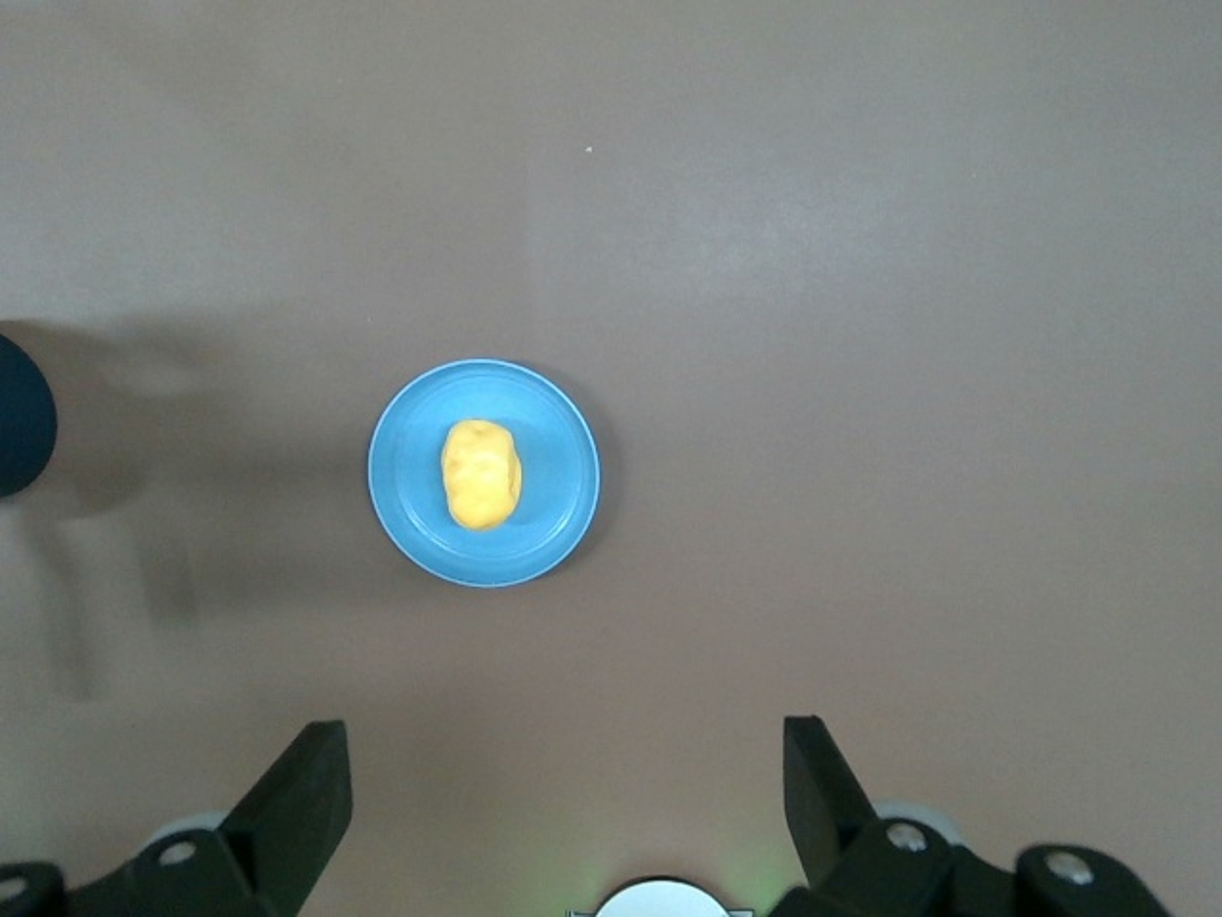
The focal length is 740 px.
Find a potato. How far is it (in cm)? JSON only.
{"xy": [480, 472], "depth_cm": 59.4}
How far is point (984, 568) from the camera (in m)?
0.656
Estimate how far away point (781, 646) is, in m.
0.673
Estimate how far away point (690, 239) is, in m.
0.611
